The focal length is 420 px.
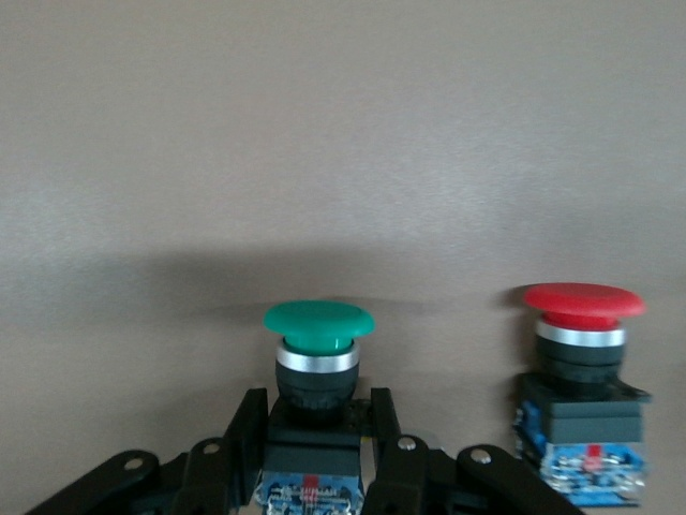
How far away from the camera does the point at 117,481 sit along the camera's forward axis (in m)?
0.100

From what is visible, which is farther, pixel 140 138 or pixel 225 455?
pixel 140 138

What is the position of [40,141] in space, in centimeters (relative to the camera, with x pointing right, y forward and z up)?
(-12.4, 16.7, 4.8)

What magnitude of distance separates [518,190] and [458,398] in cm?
8.9

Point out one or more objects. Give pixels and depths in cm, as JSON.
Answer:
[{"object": "button", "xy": [317, 327], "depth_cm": 13.5}]

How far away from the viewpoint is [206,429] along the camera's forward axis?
173 millimetres

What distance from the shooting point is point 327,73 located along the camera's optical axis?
164 mm

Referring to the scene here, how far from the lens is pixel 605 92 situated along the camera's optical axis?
16.4cm

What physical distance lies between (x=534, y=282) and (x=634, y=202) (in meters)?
0.052

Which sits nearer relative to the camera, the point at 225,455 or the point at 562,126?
the point at 225,455

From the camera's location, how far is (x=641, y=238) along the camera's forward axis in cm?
16.8

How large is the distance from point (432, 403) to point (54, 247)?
169 millimetres

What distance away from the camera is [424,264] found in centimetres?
16.9

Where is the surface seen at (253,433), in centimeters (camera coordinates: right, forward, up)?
(-3.0, 13.3, -5.6)

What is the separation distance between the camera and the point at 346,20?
16.3cm

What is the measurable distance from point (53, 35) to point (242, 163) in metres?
0.091

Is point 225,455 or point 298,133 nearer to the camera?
point 225,455

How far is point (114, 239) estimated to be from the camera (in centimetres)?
16.9
